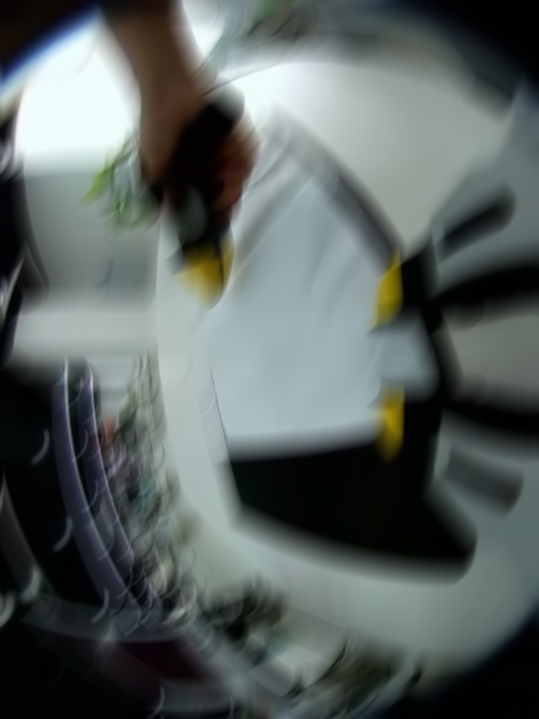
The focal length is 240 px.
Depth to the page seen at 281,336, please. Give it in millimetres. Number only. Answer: 193
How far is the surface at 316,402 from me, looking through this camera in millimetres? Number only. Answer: 166
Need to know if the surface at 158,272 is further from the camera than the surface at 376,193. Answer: yes
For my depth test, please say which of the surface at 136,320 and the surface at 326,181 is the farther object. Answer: surface at 136,320
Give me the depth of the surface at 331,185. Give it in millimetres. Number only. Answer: 134
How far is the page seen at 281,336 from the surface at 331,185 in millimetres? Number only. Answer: 127
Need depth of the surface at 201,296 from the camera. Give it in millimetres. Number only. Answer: 338
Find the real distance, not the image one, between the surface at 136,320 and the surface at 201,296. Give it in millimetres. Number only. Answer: 2807
